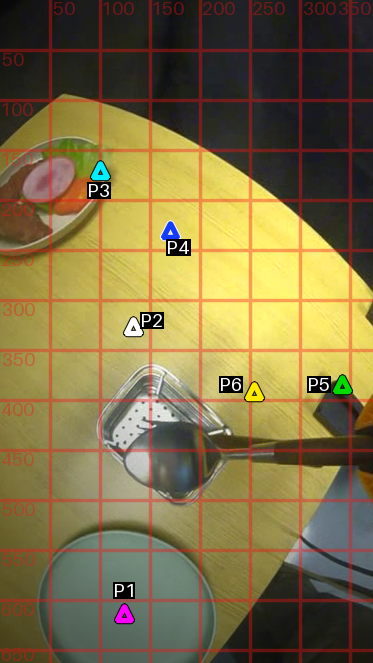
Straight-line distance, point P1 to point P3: 0.52 meters.
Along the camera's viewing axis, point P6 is 0.36 meters out.
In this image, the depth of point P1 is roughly 0.27 meters.
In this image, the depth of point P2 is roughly 0.36 meters.
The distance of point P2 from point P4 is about 0.13 meters.
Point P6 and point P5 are 0.13 meters apart.
